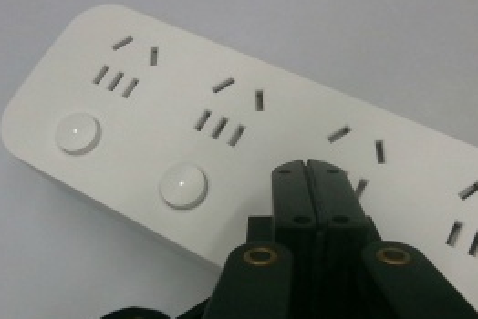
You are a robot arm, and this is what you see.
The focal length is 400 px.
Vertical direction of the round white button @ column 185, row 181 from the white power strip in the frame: down
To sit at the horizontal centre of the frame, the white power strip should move right.
